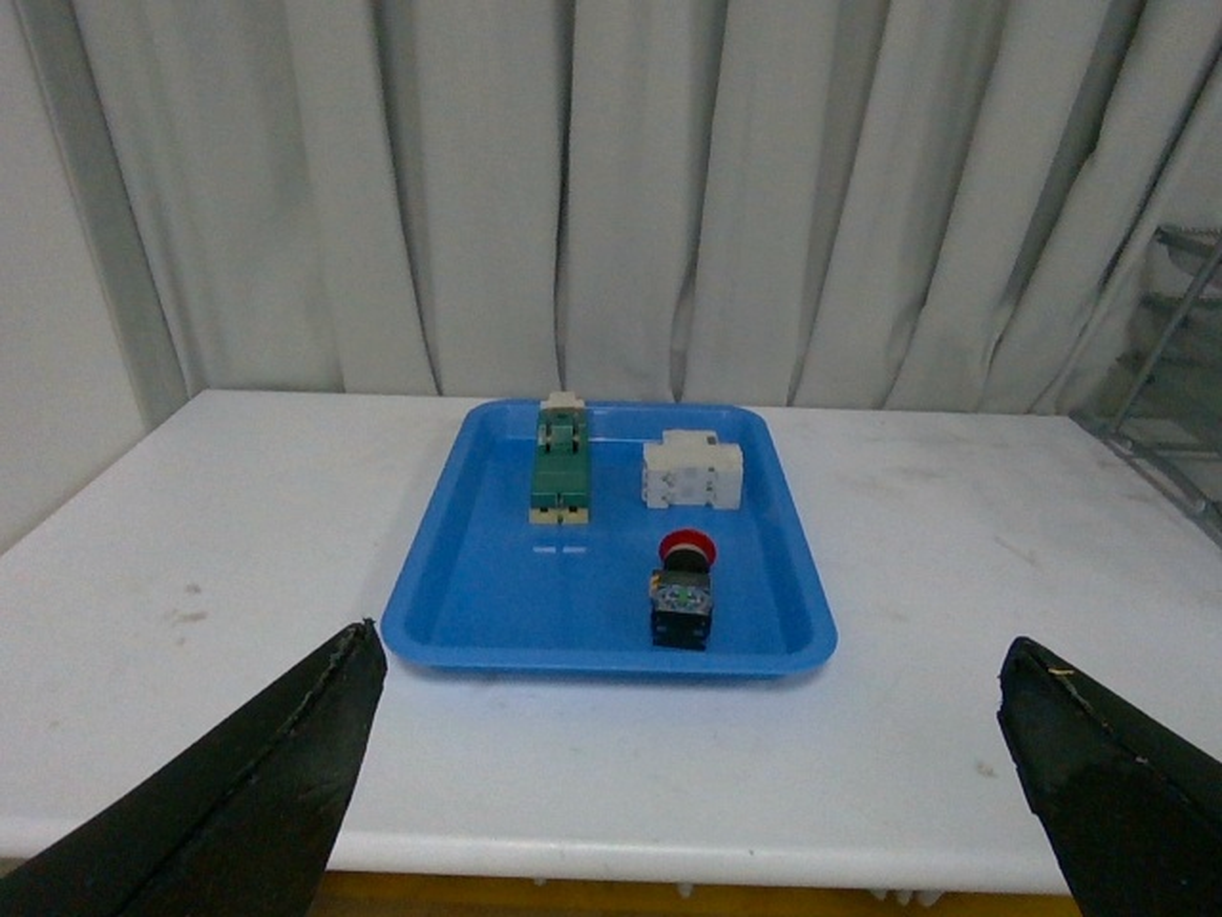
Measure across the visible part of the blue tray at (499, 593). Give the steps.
Actual span ~ 25.6 cm
Opposite edges: (417, 533), (804, 543)
Span in pixels = sqrt((804 - 417)**2 + (543 - 533)**2) = 387 px
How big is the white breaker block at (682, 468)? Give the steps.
Actual span ~ 7.3 cm
Opposite edges: (644, 468), (741, 470)
Span in pixels = sqrt((741 - 644)**2 + (470 - 468)**2) = 97 px
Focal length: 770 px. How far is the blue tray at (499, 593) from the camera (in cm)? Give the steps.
Depth = focal length * actual span / span in pixels = 770 * 25.6 / 387 = 50.9 cm
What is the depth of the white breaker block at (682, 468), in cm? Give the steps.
Depth = focal length * actual span / span in pixels = 770 * 7.3 / 97 = 57.9 cm
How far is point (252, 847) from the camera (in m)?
0.07
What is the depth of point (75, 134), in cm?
59.8
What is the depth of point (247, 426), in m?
0.70
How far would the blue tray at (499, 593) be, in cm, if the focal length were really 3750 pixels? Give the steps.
Depth = focal length * actual span / span in pixels = 3750 * 25.6 / 387 = 248.1 cm
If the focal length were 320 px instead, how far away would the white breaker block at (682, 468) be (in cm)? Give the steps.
Depth = focal length * actual span / span in pixels = 320 * 7.3 / 97 = 24.1 cm
